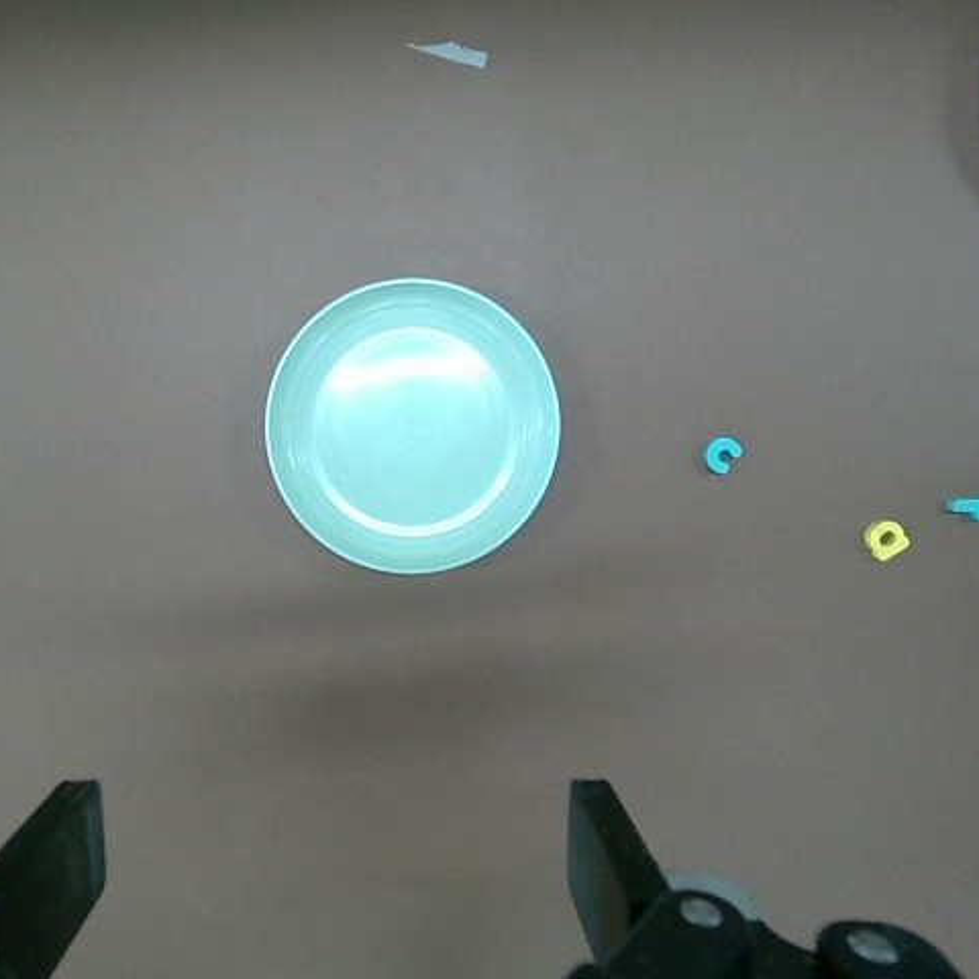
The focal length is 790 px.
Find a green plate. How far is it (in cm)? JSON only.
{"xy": [413, 427], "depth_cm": 55.1}
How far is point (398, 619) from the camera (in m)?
0.57
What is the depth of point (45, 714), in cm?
58.0
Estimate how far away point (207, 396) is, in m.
0.56
